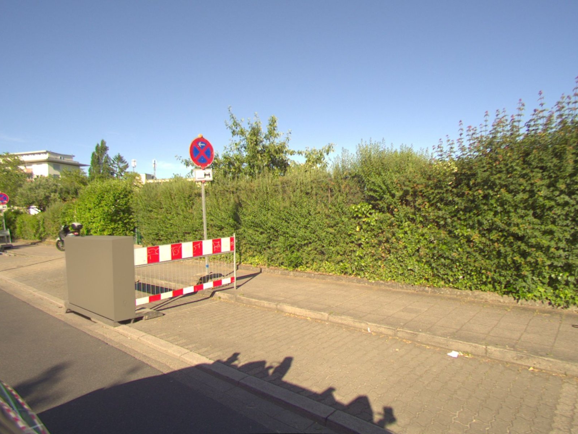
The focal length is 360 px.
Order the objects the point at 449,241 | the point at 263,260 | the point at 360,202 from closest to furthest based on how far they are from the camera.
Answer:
the point at 449,241, the point at 360,202, the point at 263,260

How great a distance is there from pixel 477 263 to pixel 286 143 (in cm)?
696

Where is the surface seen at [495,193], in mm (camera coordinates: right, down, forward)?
(3044, -337, 5280)

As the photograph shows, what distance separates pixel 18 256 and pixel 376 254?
50.7 ft

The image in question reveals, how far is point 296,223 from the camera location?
26.0ft

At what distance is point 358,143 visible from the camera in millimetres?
7289

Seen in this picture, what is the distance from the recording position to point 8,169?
77.8m

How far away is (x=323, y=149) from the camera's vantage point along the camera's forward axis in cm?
1189

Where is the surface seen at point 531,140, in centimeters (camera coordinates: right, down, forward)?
(349, -108, 515)

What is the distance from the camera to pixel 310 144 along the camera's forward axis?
575 inches

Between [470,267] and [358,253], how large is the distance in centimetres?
211

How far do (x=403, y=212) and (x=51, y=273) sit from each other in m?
8.99

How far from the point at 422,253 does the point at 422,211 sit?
28.8 inches

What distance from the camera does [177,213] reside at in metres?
11.2

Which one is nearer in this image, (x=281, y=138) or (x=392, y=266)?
(x=392, y=266)

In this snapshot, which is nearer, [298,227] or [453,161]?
[453,161]

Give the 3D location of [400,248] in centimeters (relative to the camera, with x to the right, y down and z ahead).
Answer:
(203, 56, 658)

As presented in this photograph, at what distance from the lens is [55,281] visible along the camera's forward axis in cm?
852

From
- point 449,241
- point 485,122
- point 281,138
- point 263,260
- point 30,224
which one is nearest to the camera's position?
point 485,122

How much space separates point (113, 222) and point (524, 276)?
50.6ft

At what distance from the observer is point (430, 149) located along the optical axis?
649 cm

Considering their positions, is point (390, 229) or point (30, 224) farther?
point (30, 224)

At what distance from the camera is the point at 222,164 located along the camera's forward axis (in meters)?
11.6
